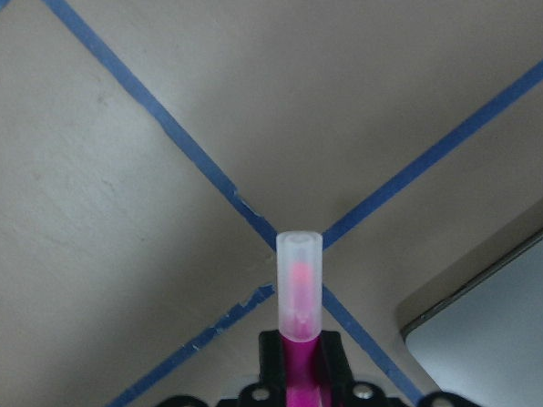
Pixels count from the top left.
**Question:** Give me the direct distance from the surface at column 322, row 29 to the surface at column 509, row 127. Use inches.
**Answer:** about 5.0 inches

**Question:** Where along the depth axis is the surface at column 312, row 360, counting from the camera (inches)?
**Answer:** about 5.5 inches

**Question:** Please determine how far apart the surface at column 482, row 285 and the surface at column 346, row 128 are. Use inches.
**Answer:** about 5.3 inches

